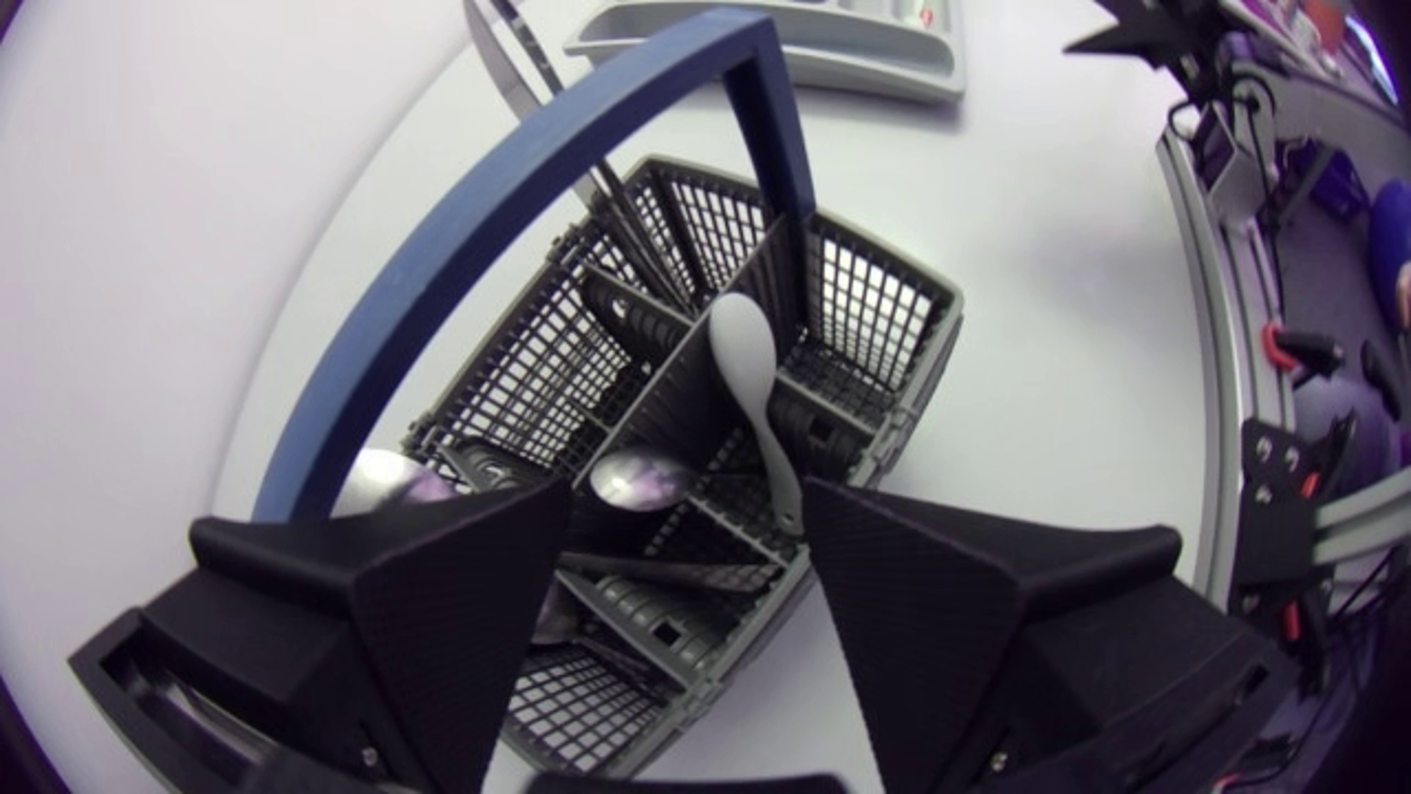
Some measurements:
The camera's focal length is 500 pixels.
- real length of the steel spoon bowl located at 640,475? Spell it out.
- Three centimetres.
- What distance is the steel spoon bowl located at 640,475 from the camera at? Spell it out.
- Sixteen centimetres.
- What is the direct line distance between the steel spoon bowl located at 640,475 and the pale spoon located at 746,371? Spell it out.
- Five centimetres.
